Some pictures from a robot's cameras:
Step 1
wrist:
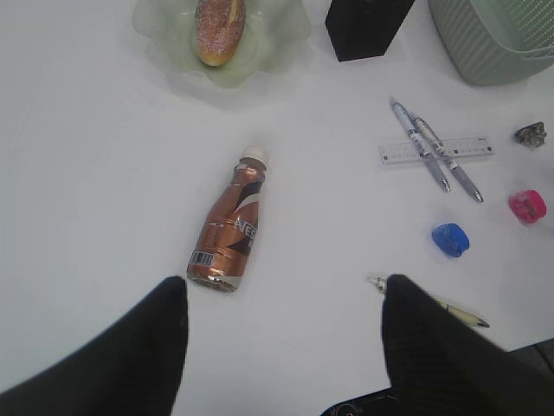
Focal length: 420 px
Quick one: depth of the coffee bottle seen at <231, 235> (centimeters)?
43.8 centimeters from the camera.

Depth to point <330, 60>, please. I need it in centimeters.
About 60.8 centimeters.

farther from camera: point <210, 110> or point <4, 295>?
Point <210, 110> is the farther one.

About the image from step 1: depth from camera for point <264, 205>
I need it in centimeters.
Roughly 51.4 centimeters.

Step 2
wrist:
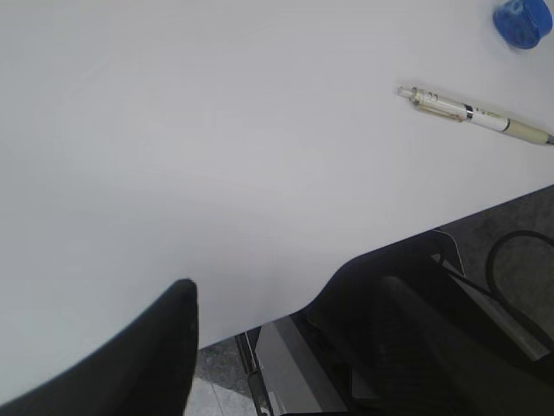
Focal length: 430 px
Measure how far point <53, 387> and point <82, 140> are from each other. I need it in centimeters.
About 26.9 centimeters apart.

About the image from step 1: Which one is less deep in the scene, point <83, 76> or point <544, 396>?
Closer: point <544, 396>

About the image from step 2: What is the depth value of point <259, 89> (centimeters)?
Around 32.7 centimeters.

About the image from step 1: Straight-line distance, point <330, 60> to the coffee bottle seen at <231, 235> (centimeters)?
My estimate is 31.4 centimeters.

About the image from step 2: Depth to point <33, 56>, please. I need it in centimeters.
30.1 centimeters or so.

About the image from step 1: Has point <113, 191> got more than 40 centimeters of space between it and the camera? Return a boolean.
True

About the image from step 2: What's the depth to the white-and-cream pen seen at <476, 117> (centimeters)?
Somewhere near 35.0 centimeters.

